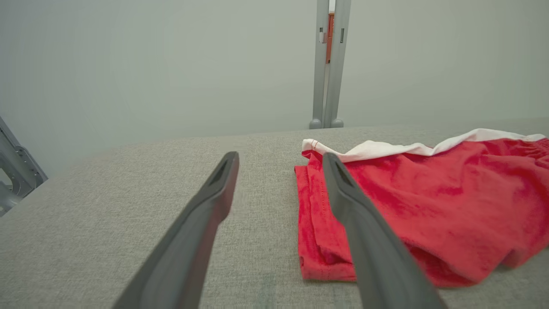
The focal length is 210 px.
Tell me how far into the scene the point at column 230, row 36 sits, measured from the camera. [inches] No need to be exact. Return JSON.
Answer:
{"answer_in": 21}
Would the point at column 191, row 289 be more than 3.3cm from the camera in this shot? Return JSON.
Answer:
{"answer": true}
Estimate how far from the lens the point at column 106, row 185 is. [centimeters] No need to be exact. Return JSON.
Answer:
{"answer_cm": 26}
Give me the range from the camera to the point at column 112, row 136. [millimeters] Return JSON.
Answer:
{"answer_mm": 670}
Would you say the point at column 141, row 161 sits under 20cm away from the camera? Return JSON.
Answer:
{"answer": false}
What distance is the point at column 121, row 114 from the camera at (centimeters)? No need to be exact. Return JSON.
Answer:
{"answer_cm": 63}
